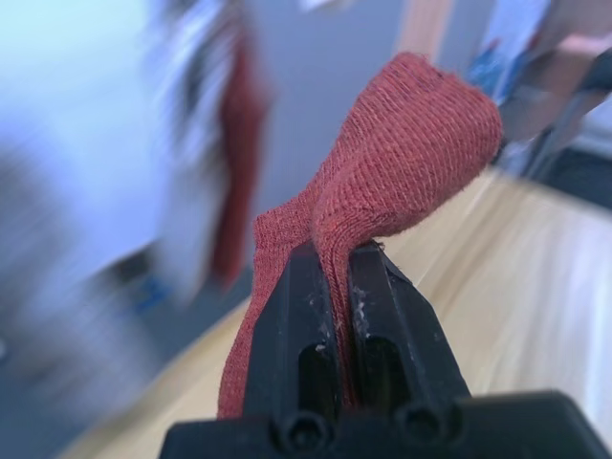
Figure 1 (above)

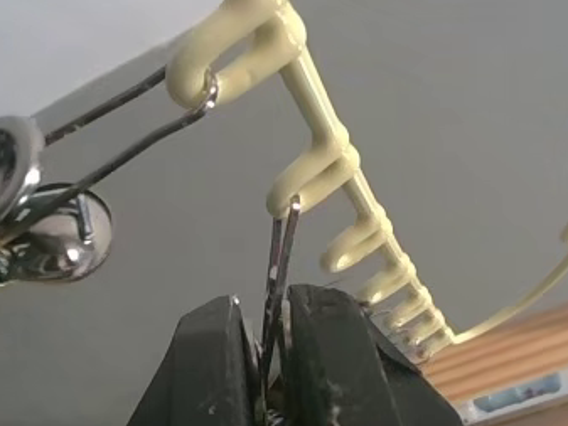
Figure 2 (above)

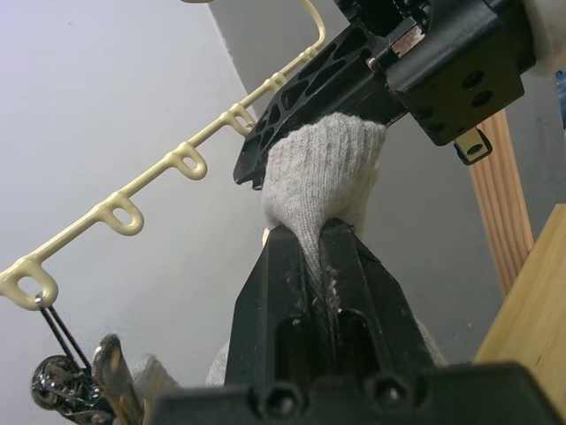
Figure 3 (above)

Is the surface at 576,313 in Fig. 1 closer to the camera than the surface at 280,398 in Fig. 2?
No
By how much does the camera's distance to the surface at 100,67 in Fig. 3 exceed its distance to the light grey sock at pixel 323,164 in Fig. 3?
Approx. 662 mm
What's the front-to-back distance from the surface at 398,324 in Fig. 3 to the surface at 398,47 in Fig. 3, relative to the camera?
Approx. 31 mm
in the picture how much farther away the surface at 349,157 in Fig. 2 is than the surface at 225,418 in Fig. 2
Approx. 102 mm
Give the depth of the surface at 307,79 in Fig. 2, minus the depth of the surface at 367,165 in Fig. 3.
53 mm
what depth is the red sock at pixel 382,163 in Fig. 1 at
Approx. 84 mm
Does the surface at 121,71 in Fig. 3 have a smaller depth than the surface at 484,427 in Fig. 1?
No
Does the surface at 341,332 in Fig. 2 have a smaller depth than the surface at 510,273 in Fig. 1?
Yes
